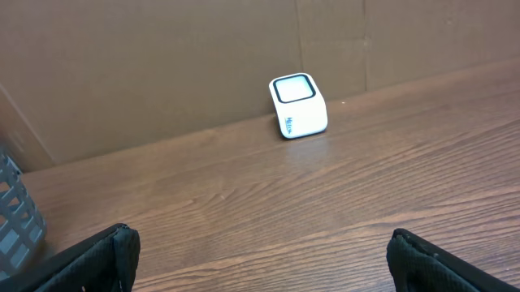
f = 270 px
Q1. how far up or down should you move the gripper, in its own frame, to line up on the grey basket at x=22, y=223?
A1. 142 mm down

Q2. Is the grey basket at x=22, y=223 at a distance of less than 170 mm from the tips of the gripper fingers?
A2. No

